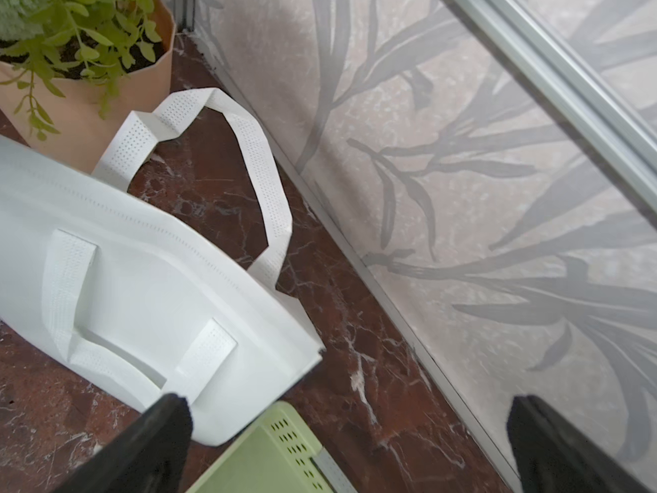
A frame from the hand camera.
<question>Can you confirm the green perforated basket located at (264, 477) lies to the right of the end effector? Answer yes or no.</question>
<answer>No</answer>
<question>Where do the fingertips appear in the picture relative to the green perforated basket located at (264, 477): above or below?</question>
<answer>Above</answer>
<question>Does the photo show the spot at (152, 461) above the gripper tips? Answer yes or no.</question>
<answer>No</answer>
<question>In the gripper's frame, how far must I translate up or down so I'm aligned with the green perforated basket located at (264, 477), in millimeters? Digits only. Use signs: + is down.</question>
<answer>327</answer>
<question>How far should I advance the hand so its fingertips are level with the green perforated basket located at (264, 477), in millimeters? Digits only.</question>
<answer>154</answer>
